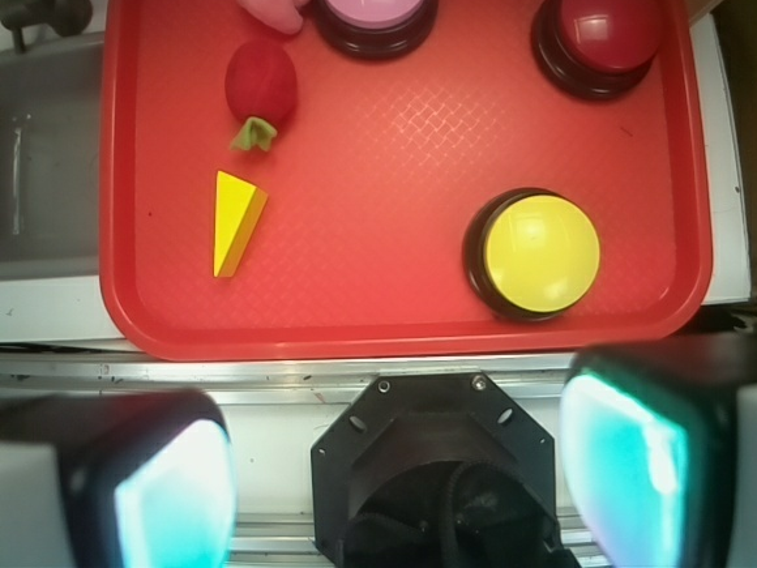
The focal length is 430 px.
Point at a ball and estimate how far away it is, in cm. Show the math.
Pixel: (262, 81)
Edges: (261, 38), (261, 118)
Apparent size = 118 − 38 = 80 px
Physical size ≈ 4.8 cm
Distance from the camera = focal length × physical size / apparent size = 430 × 4.8 / 80 = 25.8 cm
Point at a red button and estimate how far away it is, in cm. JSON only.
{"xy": [602, 25], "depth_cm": 26.1}
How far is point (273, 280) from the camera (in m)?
0.279
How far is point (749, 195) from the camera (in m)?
0.293
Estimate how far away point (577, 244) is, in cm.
25.0
